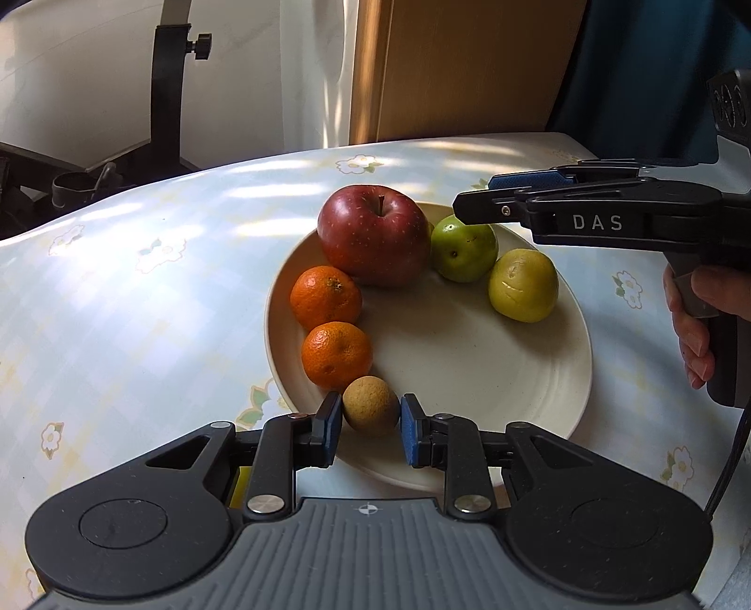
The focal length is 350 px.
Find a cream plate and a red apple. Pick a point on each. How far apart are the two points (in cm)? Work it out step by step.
Cream plate: at (441, 346), depth ≈ 20.7 cm
Red apple: at (374, 233), depth ≈ 18.1 cm
Offset in the image plane ≈ 7.4 cm
Depth offset = 20.7 - 18.1 = 2.6 cm
Distance = sqrt(offset in the image plane^2 + depth offset^2) = sqrt(7.4^2 + 2.6^2) = 7.8 cm
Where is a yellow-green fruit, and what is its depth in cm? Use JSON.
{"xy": [522, 286], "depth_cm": 18.9}
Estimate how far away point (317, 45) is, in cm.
46.7
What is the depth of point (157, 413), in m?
0.168
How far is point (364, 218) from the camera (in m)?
0.181
